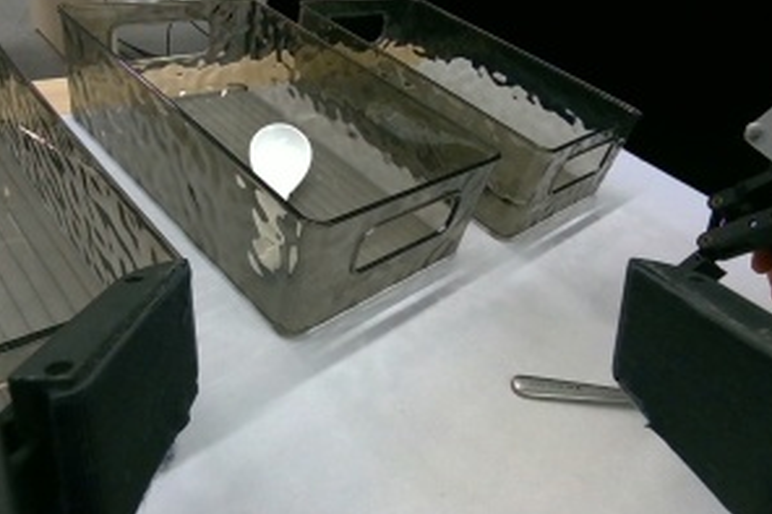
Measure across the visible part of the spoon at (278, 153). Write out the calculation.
Real size ≈ 4.3 cm
Edges: (257, 135), (303, 174)
Apparent size = √((303 − 257)² + (174 − 135)²) = 60 px
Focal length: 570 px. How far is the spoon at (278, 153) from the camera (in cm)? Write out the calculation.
Depth = focal length × real size ÷ apparent size = 570 × 4.3 ÷ 60 = 40.9 cm
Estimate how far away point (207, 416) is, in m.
0.247
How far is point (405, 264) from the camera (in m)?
0.330
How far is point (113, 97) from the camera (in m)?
0.344
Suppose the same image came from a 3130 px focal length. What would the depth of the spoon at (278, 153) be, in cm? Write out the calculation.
Depth = focal length × real size ÷ apparent size = 3130 × 4.3 ÷ 60 = 224.3 cm
